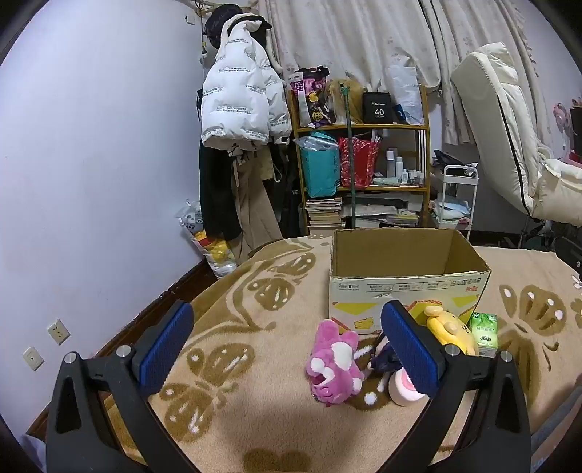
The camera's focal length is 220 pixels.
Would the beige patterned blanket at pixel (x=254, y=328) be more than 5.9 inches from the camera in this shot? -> Yes.
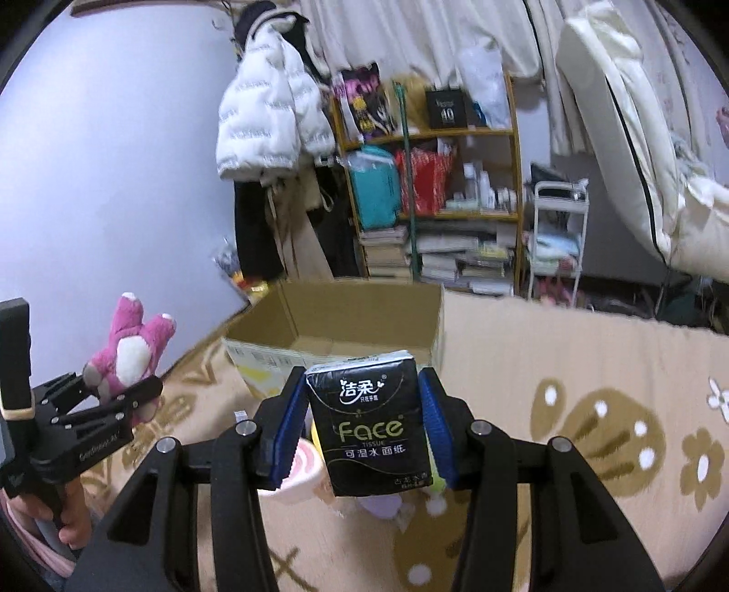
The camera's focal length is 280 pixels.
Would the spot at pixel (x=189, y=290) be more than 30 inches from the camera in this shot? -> Yes.
